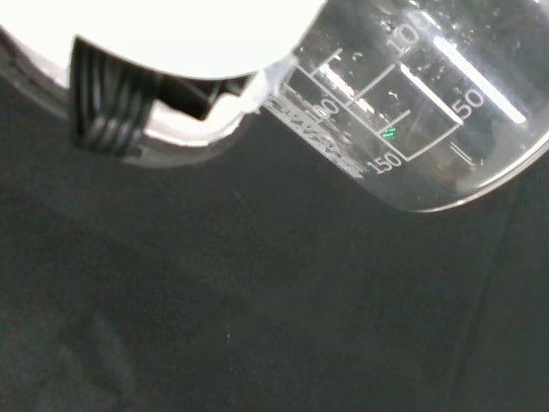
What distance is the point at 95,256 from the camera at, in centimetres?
The depth is 26.1 centimeters.
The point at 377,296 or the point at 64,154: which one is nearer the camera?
The point at 64,154.
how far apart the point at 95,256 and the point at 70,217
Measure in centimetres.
My estimate is 2.0 centimeters.
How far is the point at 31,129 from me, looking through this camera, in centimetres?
It's roughly 25.0 centimeters from the lens.
